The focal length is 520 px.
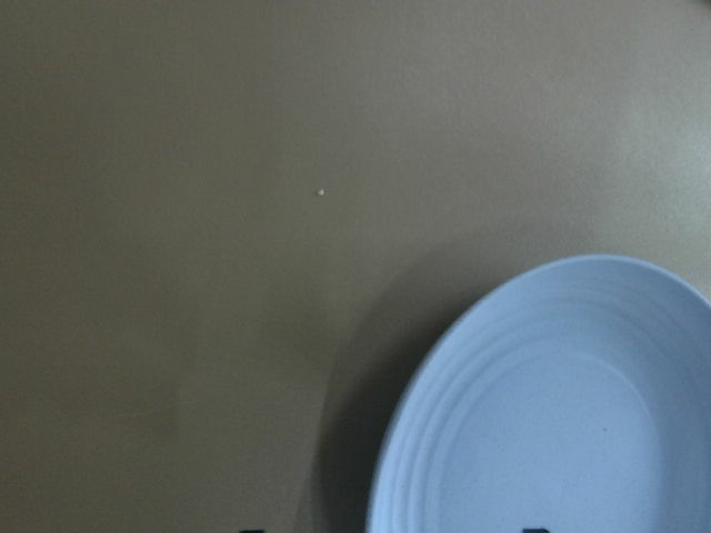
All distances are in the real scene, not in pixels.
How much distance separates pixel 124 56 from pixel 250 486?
17.7 centimetres

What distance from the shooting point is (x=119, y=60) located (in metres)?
0.198

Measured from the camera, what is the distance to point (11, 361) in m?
0.183

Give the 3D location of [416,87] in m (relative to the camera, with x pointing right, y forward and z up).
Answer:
(0.028, 0.241, 0.085)

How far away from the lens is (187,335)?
20.3 cm

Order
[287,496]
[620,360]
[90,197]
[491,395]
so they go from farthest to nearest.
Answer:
1. [620,360]
2. [491,395]
3. [287,496]
4. [90,197]

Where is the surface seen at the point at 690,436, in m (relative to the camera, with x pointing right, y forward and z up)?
(0.180, 0.277, -0.090)

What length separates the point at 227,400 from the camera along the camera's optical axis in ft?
0.681

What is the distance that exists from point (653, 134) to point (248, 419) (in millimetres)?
265

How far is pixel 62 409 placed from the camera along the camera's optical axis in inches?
7.39

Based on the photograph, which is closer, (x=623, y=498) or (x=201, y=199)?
(x=201, y=199)

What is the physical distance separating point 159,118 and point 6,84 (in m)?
0.052

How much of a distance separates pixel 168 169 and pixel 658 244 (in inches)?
10.20

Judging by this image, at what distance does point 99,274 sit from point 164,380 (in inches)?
1.85

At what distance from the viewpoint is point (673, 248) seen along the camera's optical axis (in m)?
0.293

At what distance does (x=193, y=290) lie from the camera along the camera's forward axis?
20.4 cm

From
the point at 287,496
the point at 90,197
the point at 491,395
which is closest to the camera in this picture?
the point at 90,197

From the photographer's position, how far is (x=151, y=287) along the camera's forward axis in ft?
0.654

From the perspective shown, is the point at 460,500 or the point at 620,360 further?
the point at 620,360

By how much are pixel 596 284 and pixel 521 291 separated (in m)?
0.041

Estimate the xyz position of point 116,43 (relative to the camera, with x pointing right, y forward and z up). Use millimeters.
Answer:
(-92, 197, 87)

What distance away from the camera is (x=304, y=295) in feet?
0.721

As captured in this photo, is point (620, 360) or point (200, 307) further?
point (620, 360)
